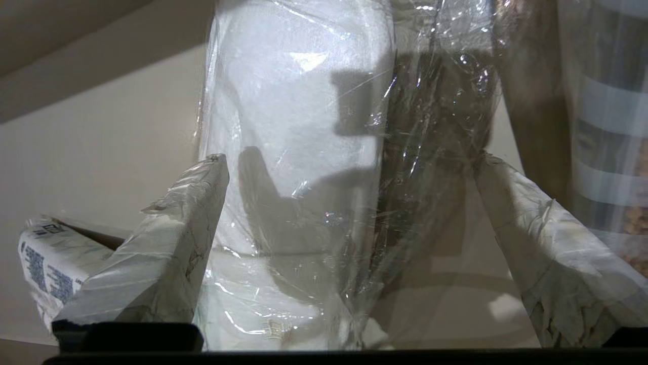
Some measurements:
Query: How much distance separates the camera from the spot at (156, 153)? No need to be exact. Reply in plain English.
Result: Maybe 208 mm.
Query: How much distance separates the camera from the spot at (80, 254)? No need to be exact. Reply in plain English.
Result: Maybe 229 mm.
Query: How much distance separates the camera from the spot at (24, 114)? No need to be exact. Reply in plain English.
Result: Maybe 249 mm.
Query: How much distance separates the camera from the spot at (40, 236)? No need to be exact. Reply in plain English.
Result: Maybe 250 mm.
Query: How much distance separates the camera from the spot at (134, 152)? No need to be exact. Reply in plain English.
Result: Maybe 216 mm.
Query: How much distance separates the camera from the spot at (71, 214)? No need to be exact. Reply in plain English.
Result: Maybe 269 mm.
